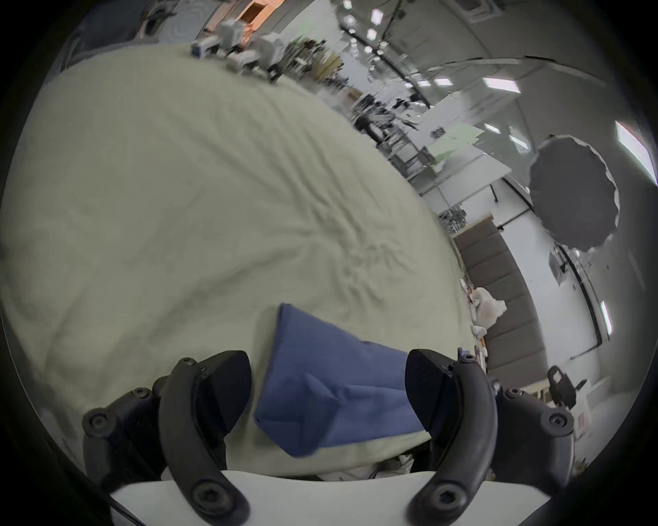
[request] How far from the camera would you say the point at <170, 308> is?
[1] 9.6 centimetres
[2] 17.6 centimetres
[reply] [1] 9.6 centimetres
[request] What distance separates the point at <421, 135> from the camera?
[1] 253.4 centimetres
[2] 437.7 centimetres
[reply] [2] 437.7 centimetres
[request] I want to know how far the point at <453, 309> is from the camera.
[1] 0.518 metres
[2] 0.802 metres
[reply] [1] 0.518 metres
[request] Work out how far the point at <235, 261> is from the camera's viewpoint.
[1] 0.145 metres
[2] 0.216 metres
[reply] [1] 0.145 metres
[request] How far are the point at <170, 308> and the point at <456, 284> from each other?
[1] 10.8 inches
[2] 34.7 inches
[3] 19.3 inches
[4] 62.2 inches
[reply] [2] 34.7 inches
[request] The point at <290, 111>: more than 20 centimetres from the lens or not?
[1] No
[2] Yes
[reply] [2] Yes
